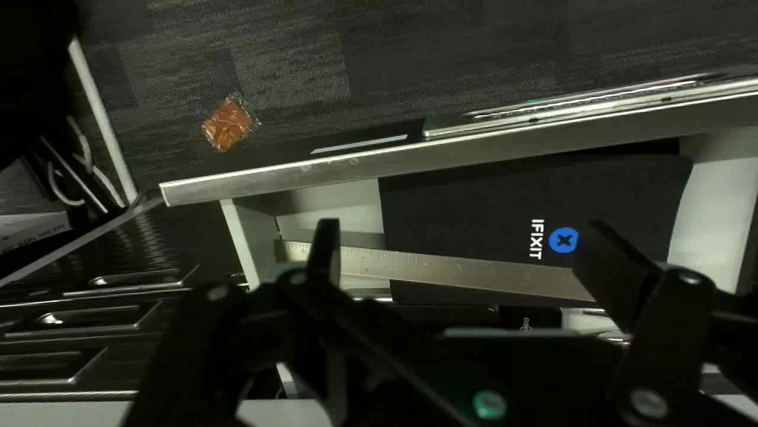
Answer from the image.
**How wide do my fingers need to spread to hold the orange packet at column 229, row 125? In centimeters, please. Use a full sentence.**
For the orange packet at column 229, row 125, the width is 10.5 cm.

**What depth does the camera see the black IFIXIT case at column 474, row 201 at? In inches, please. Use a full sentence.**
The z-distance from the camera to the black IFIXIT case at column 474, row 201 is 12.4 in.

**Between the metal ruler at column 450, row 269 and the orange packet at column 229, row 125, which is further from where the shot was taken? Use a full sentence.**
Between the orange packet at column 229, row 125 and the metal ruler at column 450, row 269, the one lying at greater depth is the orange packet.

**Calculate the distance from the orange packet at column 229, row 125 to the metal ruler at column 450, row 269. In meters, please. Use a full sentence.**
The orange packet at column 229, row 125 and the metal ruler at column 450, row 269 sit about 0.964 m from each other.

